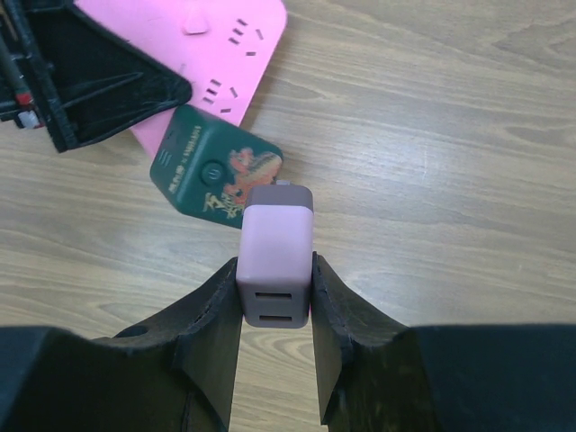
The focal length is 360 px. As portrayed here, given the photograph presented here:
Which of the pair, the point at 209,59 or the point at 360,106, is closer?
the point at 209,59

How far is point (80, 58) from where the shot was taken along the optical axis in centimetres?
17.1

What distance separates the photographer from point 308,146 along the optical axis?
0.916 feet

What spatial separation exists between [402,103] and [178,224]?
7.94 inches

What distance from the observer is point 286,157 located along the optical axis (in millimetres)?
281

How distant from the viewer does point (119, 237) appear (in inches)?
11.60

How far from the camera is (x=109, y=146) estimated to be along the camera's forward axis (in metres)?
0.28

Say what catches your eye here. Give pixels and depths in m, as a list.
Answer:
- dark green adapter (214, 172): 0.205 m
- pink socket block (207, 35): 0.224 m
- small lilac charger (276, 243): 0.124 m

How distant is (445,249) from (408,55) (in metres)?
0.15

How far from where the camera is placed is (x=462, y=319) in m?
0.30

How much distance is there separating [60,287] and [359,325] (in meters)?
0.31

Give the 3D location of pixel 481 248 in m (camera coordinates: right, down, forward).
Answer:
(0.156, 0.025, 0.286)

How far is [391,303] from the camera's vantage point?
296 millimetres

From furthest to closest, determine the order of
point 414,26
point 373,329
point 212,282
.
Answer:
1. point 414,26
2. point 212,282
3. point 373,329

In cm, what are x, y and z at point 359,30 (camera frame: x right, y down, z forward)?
(5.3, -14.2, 26.5)

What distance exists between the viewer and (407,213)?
0.933 feet

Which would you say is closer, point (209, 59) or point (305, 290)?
point (305, 290)

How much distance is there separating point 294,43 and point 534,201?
0.23 m
